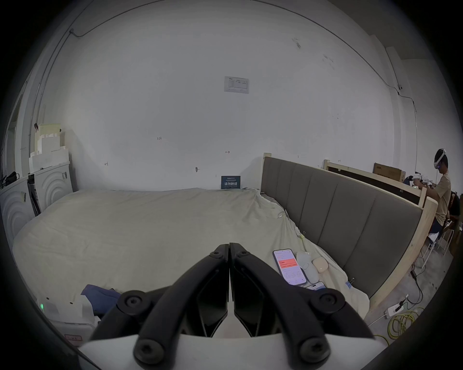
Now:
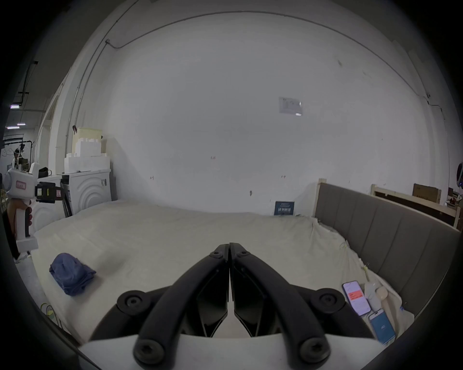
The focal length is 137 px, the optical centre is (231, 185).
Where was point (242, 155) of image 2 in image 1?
[186, 133]
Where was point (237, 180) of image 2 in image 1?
[183, 157]
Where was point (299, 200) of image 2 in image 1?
[245, 174]
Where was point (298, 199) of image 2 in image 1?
[244, 173]
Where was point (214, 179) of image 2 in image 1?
[161, 159]
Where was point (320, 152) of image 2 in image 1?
[265, 127]
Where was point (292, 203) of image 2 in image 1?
[238, 177]
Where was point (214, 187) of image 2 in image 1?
[162, 166]
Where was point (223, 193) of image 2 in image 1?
[170, 171]
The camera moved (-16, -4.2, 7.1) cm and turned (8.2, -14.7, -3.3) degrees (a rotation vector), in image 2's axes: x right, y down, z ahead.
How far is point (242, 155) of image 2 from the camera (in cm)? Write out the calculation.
Match in image 1: (186, 133)
Lens distortion: too large to triangulate
Estimated depth ≈ 112.5 cm
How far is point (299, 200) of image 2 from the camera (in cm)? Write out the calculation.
Match in image 1: (245, 174)
Lens distortion: too large to triangulate
Estimated depth ≈ 112.6 cm
